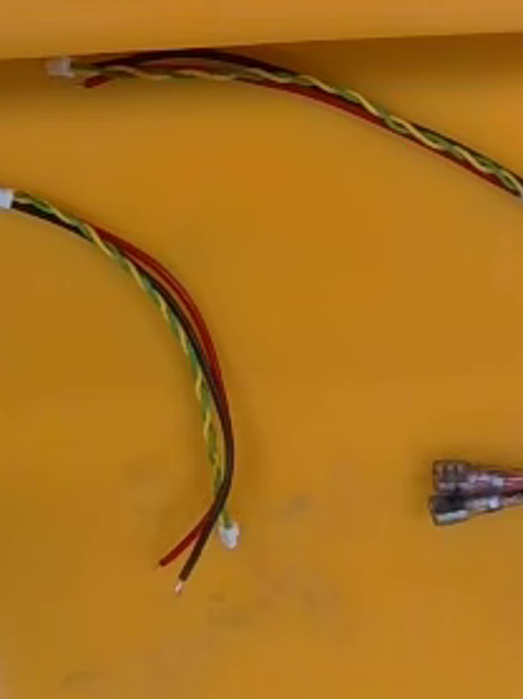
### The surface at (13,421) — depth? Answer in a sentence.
It's roughly 237 millimetres from the lens.

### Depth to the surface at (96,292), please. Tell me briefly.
Around 226 millimetres.

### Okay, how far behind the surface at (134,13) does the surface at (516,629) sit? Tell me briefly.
By about 116 millimetres.

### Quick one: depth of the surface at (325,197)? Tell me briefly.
Roughly 218 millimetres.

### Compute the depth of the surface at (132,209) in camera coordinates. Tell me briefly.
Depth: 219 millimetres.

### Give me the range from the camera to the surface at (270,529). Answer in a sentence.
The depth is 248 millimetres.

